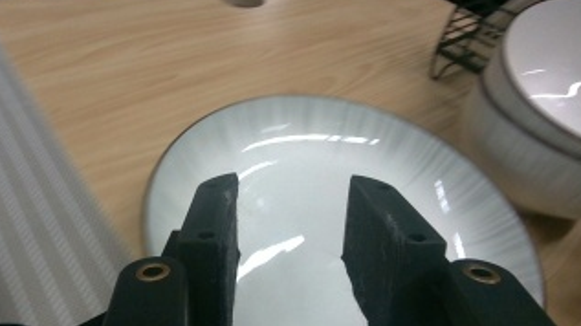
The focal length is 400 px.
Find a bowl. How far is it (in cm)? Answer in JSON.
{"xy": [558, 90], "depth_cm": 20.6}
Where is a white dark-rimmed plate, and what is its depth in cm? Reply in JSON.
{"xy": [295, 143], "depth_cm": 24.3}
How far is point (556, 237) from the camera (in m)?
0.245
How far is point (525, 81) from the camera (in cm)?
20.4
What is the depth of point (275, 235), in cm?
20.8
